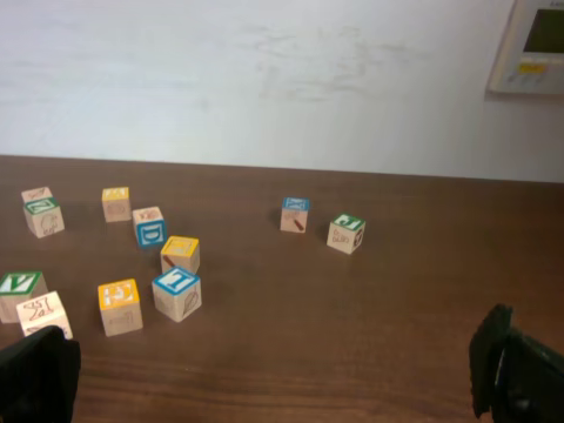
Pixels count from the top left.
- the depth at pixel <9, 47>? (Unit: cm) Number only.
= 53.1
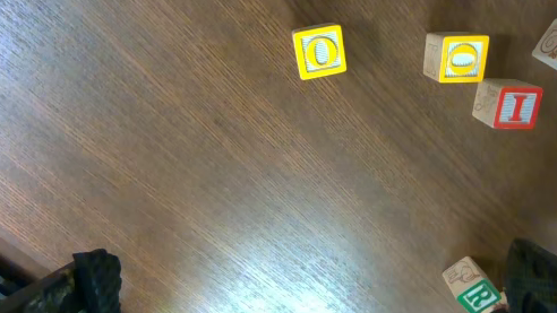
- the depth at pixel <326, 264>? (Unit: cm) Number only.
= 33.2
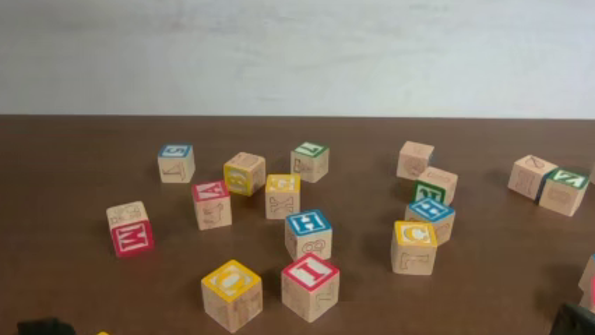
- the depth at pixel <555, 55>? (Unit: cm) Number only.
= 59.0
